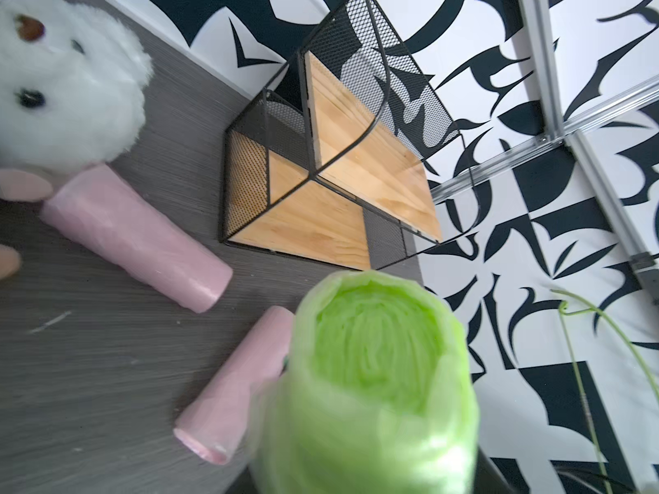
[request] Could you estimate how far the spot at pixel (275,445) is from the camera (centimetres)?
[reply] ~7.0 cm
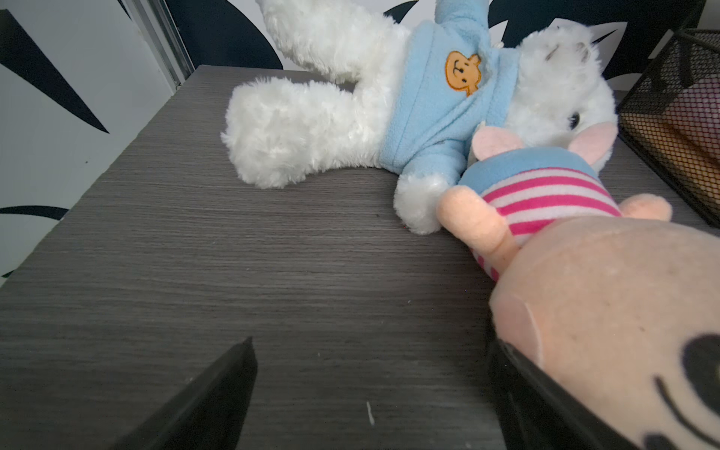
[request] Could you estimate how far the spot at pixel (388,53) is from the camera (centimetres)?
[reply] ~19.1 cm
